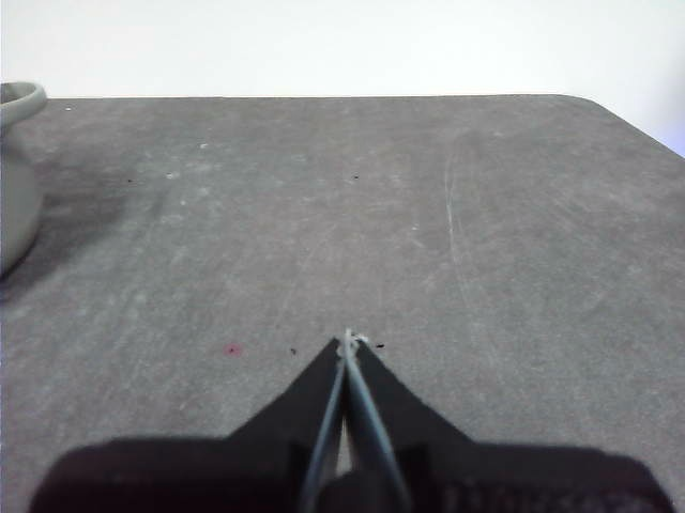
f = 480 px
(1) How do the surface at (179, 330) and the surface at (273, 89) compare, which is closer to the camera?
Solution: The surface at (179, 330)
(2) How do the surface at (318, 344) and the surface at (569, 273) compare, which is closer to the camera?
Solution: The surface at (318, 344)
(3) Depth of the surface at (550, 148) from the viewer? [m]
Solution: 0.574m
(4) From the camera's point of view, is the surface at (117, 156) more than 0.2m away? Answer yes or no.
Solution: Yes
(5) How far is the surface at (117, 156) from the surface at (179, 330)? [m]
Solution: 0.310m
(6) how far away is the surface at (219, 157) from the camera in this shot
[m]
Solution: 0.536m
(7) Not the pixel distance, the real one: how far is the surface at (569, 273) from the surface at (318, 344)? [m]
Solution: 0.201m
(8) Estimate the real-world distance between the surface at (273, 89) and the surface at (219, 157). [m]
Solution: 0.228m
